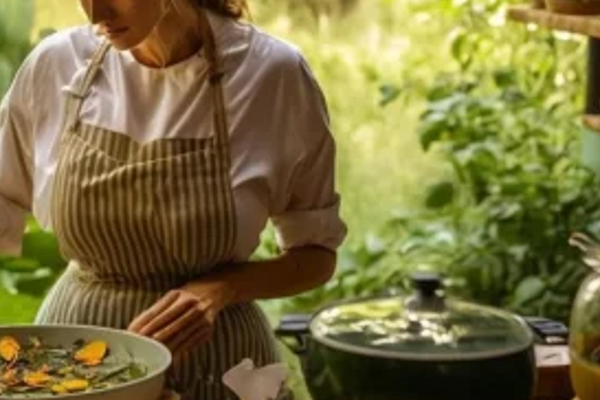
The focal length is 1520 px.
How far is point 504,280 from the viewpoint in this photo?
4495 millimetres

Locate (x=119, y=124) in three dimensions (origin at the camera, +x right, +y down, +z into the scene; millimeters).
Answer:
(-340, -143, 2852)

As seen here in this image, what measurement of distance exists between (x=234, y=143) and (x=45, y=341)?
557 millimetres

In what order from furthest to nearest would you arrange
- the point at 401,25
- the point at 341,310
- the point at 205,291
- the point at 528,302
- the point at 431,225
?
the point at 401,25 > the point at 431,225 > the point at 528,302 > the point at 205,291 > the point at 341,310

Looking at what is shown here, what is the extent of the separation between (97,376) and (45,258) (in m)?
2.60

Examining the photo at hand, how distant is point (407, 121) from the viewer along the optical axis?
826cm

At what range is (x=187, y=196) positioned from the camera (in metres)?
2.77

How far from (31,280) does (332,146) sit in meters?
2.18

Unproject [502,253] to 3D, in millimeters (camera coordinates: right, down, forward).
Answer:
(586, 156, 4489)

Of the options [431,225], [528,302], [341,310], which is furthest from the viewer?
[431,225]

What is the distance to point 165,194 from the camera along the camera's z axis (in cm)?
277

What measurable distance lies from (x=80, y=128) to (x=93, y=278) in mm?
287

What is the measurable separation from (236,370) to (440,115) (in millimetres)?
2653

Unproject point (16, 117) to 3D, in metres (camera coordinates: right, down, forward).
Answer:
(-0.56, -0.16, 2.97)

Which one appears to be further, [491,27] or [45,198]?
[491,27]

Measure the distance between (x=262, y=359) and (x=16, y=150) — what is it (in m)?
0.64

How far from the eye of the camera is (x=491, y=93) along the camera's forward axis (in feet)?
18.9

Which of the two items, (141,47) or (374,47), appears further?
(374,47)

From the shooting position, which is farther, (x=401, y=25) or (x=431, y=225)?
(x=401, y=25)

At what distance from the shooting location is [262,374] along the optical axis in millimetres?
2412

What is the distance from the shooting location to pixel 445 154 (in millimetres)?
4922

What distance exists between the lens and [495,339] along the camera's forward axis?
215 cm

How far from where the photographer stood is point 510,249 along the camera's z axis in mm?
4443
